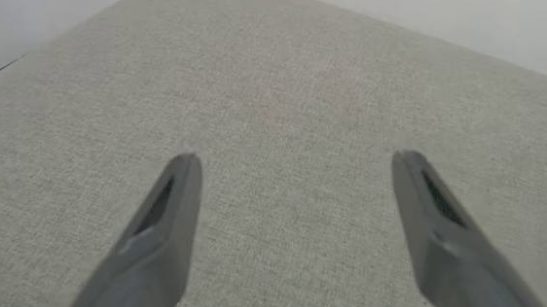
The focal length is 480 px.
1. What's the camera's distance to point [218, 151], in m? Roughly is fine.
Estimated at 0.29m.
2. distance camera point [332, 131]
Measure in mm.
320mm, roughly.
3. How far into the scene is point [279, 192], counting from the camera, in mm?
The depth is 273mm.
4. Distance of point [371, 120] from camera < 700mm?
Yes.
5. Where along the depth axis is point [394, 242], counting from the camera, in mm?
Its depth is about 257mm.
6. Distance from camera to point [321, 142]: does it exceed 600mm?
No.
